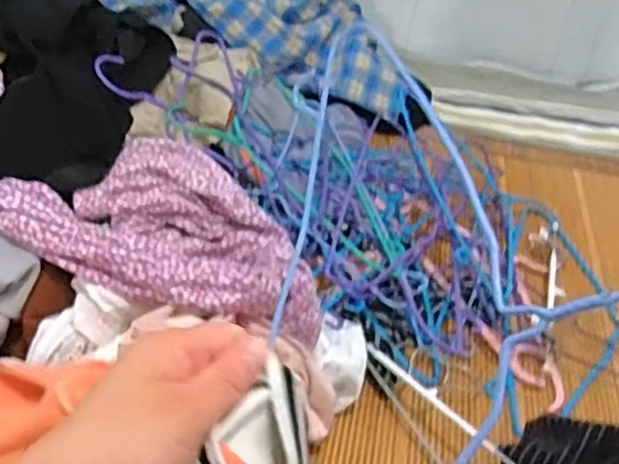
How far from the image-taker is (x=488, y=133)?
122.5cm

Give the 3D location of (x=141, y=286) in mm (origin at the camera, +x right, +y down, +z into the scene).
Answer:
(-149, 48, 586)

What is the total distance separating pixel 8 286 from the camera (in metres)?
0.581

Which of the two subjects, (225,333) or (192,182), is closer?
(225,333)

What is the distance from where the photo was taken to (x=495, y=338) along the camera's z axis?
0.804 meters

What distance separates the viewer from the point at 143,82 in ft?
2.799

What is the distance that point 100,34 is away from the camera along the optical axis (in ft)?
2.546

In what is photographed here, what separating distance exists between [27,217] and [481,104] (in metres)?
1.006

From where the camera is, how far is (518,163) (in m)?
1.183

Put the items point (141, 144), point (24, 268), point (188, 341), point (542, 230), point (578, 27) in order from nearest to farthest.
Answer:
point (188, 341) < point (24, 268) < point (141, 144) < point (542, 230) < point (578, 27)

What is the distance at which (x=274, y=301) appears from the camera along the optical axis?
609mm

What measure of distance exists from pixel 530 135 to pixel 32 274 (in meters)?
0.946

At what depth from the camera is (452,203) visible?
3.277 feet

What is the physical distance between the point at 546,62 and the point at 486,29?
15.0 cm

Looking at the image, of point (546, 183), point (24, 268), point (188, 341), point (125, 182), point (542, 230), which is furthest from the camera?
point (546, 183)

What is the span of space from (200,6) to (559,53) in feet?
2.512

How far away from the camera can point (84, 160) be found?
2.214ft

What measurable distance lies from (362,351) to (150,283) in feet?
0.808

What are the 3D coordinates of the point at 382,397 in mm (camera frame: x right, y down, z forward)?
(77, 177, 726)

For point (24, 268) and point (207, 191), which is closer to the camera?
point (24, 268)

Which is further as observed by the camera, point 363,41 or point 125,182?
point 363,41

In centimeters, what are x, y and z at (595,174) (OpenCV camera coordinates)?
(48.3, -9.7, 118.0)

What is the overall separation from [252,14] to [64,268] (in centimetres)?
71.0
